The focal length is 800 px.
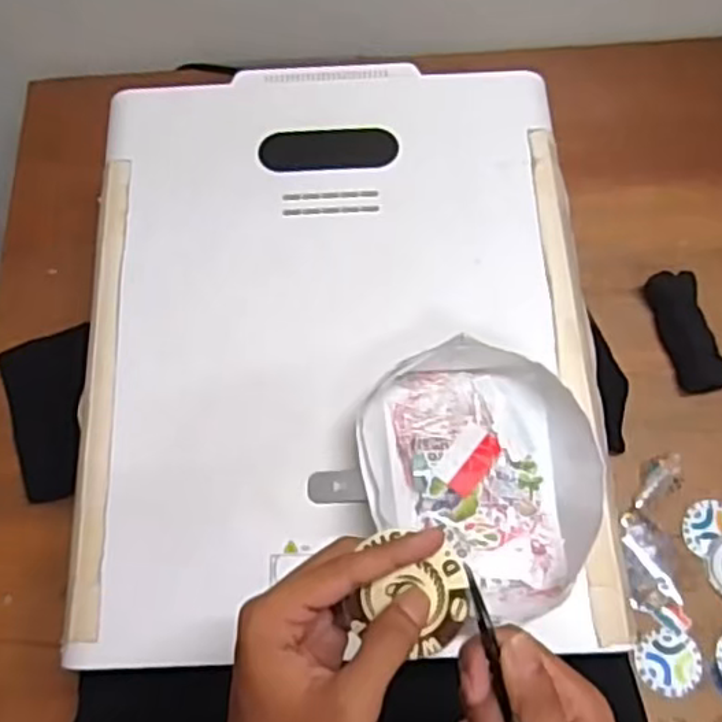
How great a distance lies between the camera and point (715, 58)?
1085 millimetres

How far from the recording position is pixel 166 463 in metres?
0.602

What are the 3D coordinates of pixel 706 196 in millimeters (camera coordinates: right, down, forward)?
(380, -182, 895)

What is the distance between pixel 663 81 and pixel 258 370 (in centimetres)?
71.1

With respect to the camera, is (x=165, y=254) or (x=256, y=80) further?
(x=256, y=80)

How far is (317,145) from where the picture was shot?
710 millimetres

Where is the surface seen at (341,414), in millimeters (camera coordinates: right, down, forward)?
(-15, 41, 620)

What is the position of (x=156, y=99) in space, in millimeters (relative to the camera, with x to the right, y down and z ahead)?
(-189, -242, 725)

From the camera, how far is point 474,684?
38.1 centimetres

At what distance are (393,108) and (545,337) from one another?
25.3cm

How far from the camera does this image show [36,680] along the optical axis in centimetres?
70.6

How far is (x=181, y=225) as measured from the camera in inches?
26.70

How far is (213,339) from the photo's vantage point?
0.638 m

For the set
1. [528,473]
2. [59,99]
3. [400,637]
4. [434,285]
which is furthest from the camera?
[59,99]

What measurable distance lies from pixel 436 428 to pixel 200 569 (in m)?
0.201

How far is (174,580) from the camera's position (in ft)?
1.865

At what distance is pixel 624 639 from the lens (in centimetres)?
56.1

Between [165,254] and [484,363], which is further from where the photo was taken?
[165,254]

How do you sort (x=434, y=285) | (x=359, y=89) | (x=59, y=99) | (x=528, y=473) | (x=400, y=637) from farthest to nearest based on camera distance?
(x=59, y=99), (x=359, y=89), (x=434, y=285), (x=528, y=473), (x=400, y=637)

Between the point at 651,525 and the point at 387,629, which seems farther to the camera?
the point at 651,525

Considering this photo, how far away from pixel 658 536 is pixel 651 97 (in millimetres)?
551

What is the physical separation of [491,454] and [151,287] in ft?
1.006

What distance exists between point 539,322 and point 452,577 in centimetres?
31.1
